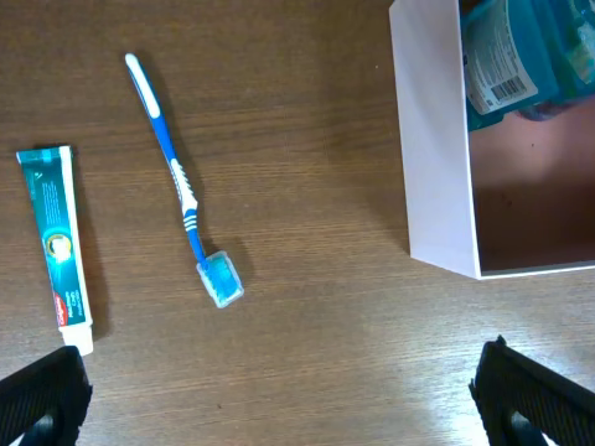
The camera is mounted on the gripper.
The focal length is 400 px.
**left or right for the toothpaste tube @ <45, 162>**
left

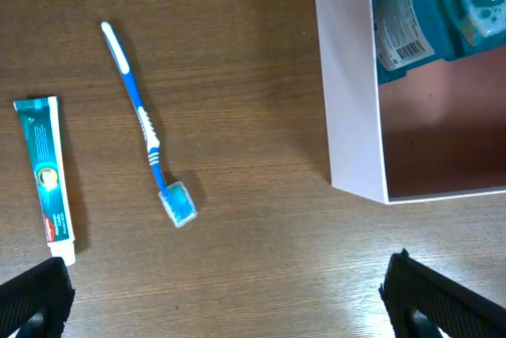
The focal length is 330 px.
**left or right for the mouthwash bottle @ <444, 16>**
right

